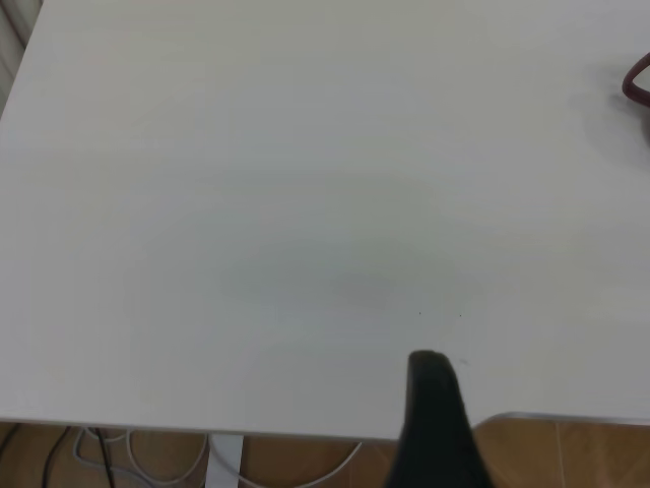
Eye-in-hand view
Which has the larger distance to the camera, the surface at <286, 64> or the surface at <136, 357>?
The surface at <286, 64>
What depth would a depth sensor at the camera report for the surface at <201, 424>? In cm, please.
~45.4 cm
what depth is the surface at <496, 291> at
In cm, please.
~50.0 cm
Depth reading at the surface at <478, 267>? In cm, please.
~50.8 cm
Say the depth of the surface at <324, 399>. In cm, please.
~46.2 cm
Give the depth of the surface at <515, 366> relative to the camera. In cm, please.
~47.3 cm
